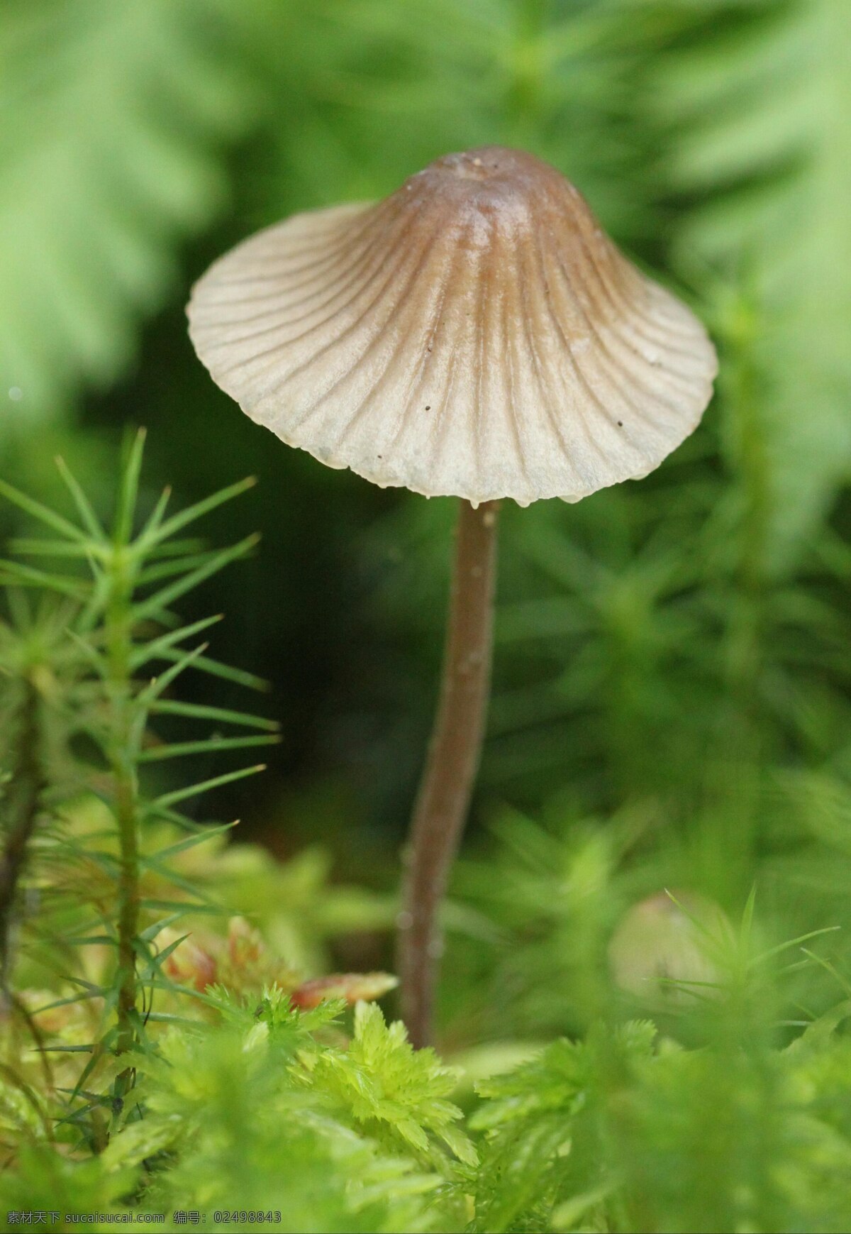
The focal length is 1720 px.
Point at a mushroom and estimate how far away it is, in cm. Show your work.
Pixel: (454, 399)
Edge pixels: (423, 1040), (454, 158)
Size in the image = sqrt((454 - 423)^2 + (1040 - 158)^2) = 883 px
Physical size: about 4.5 cm
Depth = focal length * physical size / size in the image = 1720 * 4.5 / 883 = 8.8 cm
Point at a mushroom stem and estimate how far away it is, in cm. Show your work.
Pixel: (450, 761)
Edge pixels: (413, 1042), (487, 501)
Size in the image = sqrt((487 - 413)^2 + (1042 - 501)^2) = 546 px
Physical size: about 3.2 cm
Depth = focal length * physical size / size in the image = 1720 * 3.2 / 546 = 10.1 cm
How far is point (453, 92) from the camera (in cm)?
12.8
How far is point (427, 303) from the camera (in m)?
0.087
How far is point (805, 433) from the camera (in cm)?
11.5
